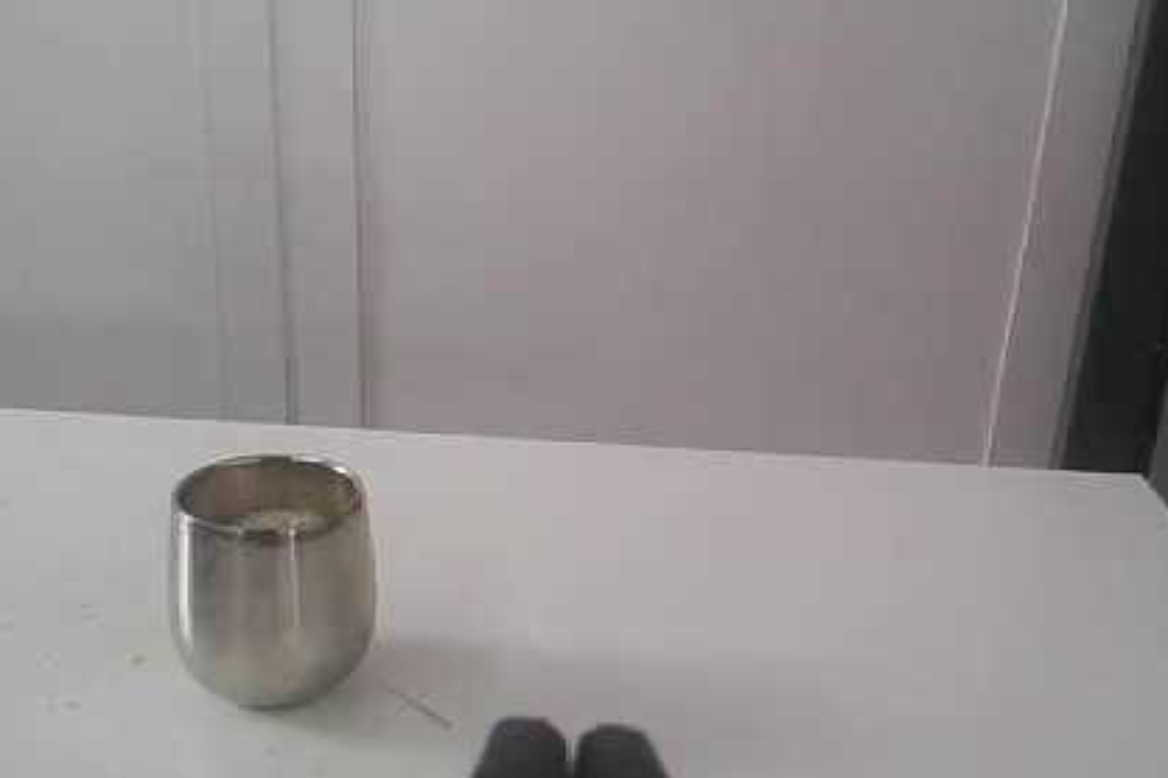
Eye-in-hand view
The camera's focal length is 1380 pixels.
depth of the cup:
493 millimetres
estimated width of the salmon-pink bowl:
not visible
